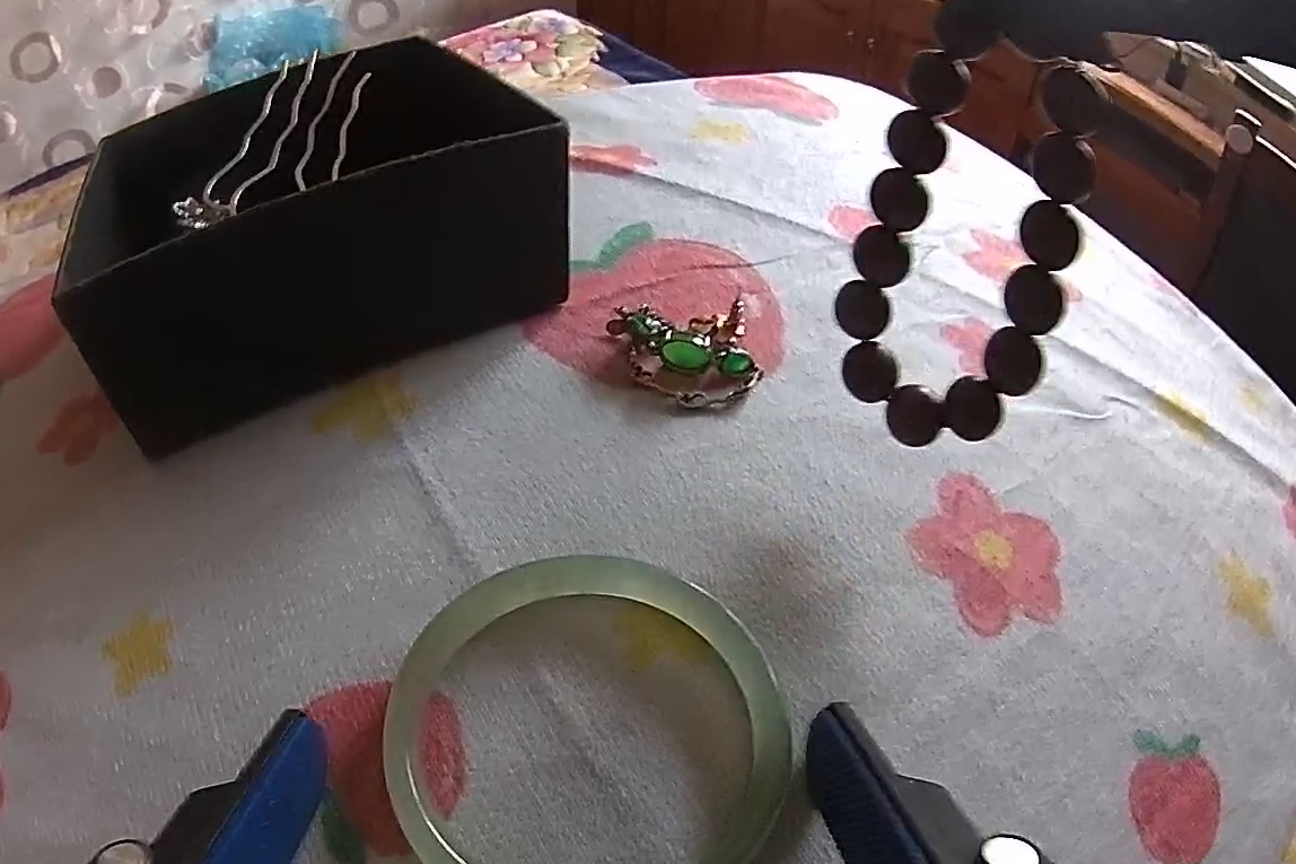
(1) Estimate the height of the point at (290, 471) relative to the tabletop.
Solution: about 0.0 cm
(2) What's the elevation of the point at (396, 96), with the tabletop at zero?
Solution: about 3.6 cm
